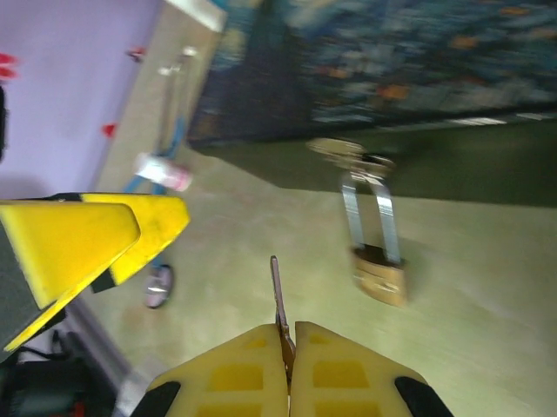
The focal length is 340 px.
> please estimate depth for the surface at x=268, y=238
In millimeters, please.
264 millimeters
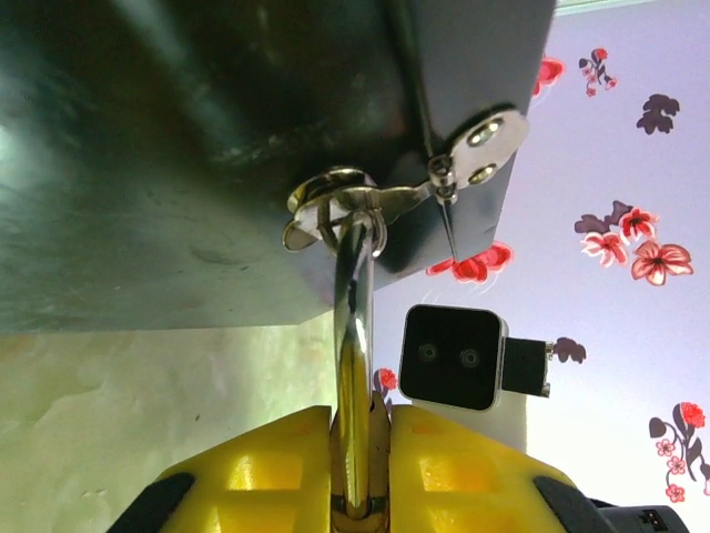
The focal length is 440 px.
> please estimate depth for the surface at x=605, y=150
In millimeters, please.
590 millimeters
